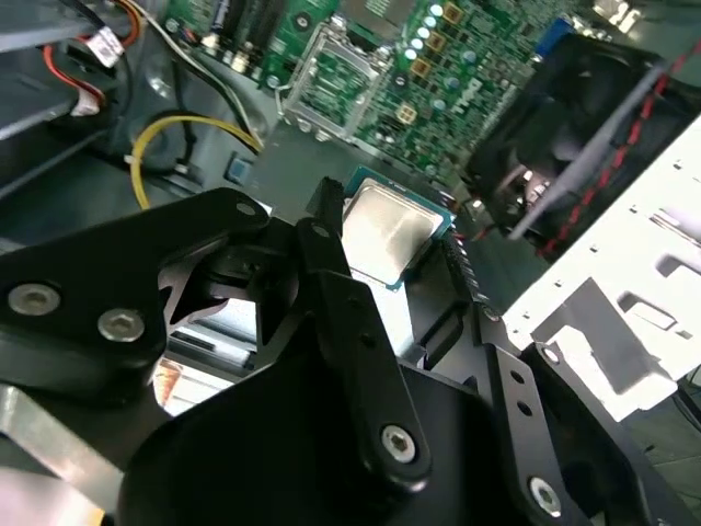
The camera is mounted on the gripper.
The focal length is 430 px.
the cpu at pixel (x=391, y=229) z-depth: 145 millimeters.
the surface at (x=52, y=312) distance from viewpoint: 62 millimeters.
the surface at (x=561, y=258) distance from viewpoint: 192 millimeters.
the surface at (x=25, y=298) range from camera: 62 millimeters.
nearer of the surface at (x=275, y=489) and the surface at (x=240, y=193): The surface at (x=275, y=489).
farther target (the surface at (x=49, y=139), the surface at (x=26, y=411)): The surface at (x=49, y=139).
